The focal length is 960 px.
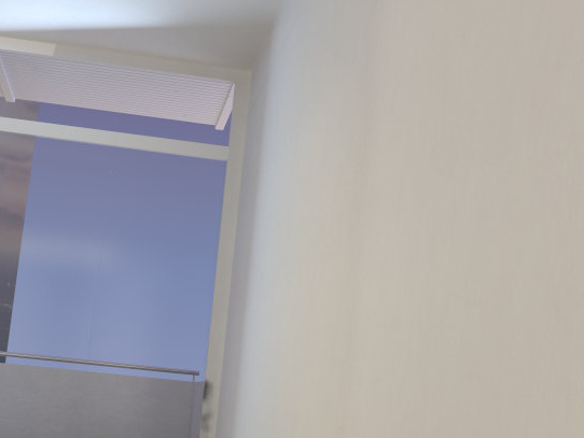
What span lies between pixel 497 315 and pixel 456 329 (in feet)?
0.93

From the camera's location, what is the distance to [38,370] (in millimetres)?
7936

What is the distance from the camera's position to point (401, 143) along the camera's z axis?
344cm

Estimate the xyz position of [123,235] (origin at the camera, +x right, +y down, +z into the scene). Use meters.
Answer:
(-1.47, 0.14, 8.27)

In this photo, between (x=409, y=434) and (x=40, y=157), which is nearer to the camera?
(x=409, y=434)

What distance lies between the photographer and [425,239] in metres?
3.03

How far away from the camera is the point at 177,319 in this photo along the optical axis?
27.0ft

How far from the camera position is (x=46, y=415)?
7.88 metres

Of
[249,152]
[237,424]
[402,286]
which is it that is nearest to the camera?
[402,286]

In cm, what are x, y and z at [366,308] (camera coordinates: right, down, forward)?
(28, 34, 362)

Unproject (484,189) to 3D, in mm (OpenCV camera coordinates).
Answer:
(511, -76, 2576)

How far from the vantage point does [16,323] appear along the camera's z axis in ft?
26.2

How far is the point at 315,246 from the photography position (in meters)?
4.76

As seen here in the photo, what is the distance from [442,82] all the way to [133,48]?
18.8 ft

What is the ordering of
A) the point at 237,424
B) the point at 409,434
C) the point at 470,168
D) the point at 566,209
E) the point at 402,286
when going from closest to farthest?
the point at 566,209
the point at 470,168
the point at 409,434
the point at 402,286
the point at 237,424

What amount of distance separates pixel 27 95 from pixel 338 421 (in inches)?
269

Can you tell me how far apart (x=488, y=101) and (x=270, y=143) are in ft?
14.0

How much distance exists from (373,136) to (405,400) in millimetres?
1247

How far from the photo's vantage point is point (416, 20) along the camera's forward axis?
136 inches

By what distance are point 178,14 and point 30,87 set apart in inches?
100

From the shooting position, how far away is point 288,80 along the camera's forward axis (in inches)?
251

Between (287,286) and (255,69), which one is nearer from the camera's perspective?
(287,286)
